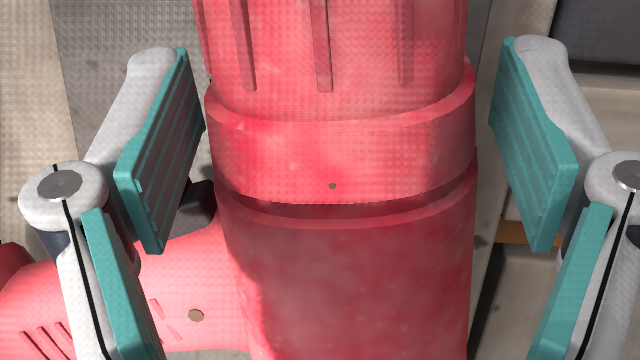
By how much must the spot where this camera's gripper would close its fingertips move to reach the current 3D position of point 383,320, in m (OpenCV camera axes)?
(0.010, 0.051, 0.002)

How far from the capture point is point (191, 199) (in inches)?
6.26

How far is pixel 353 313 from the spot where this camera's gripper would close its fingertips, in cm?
4.9

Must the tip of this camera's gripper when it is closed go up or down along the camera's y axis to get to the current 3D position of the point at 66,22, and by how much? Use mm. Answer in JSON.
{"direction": "up", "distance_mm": 30}

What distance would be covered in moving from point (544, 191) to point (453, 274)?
0.132 feet

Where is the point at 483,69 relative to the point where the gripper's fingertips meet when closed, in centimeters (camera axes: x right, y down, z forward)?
(4.5, -1.7, 4.3)

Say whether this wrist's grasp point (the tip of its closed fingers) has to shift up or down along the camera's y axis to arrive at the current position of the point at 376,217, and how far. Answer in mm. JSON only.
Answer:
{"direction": "down", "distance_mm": 26}

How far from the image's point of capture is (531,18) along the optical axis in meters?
0.169

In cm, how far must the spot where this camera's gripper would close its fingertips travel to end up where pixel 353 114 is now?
2.2

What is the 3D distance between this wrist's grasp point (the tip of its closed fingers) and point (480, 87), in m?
0.065

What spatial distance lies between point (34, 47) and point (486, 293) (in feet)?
0.627

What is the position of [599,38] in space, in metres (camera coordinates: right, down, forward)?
(0.088, -0.045, 0.181)

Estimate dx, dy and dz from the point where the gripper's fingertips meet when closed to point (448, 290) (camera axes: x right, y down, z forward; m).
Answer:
(0.026, 0.045, 0.005)

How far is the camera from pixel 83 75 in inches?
7.14

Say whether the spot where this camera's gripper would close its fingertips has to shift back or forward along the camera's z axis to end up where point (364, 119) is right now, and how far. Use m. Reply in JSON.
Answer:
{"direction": "back", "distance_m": 0.021}

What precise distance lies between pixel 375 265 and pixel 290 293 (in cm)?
2.2

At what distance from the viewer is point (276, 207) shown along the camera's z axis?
0.127 m

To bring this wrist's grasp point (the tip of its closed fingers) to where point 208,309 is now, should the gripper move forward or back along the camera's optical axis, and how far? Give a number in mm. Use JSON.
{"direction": "forward", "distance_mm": 26}

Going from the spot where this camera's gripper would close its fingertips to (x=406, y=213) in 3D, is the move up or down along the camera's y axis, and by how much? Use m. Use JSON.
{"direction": "down", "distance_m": 0.025}

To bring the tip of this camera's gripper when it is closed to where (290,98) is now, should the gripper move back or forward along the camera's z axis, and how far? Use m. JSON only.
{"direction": "back", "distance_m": 0.022}
